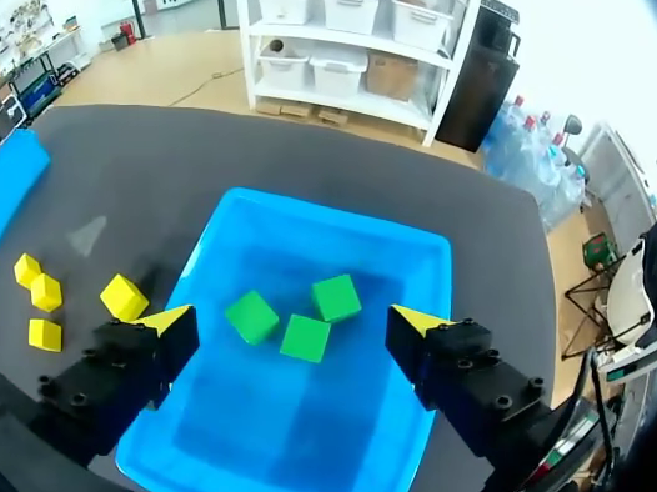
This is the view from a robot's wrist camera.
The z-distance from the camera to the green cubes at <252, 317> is 18 cm.
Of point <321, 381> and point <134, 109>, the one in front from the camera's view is point <321, 381>.
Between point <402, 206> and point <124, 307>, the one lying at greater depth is point <402, 206>.
